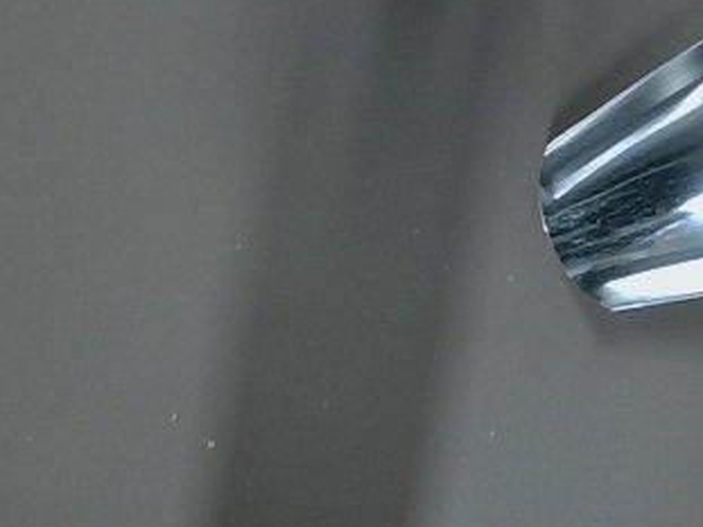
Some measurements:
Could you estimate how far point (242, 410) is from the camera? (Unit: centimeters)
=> ~45.1 cm
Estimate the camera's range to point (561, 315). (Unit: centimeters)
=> ~42.4 cm
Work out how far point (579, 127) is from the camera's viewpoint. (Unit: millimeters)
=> ~405 mm
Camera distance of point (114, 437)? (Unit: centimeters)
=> ~46.2 cm
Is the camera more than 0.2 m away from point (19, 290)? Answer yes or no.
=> yes
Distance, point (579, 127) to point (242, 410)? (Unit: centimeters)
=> ~18.3 cm
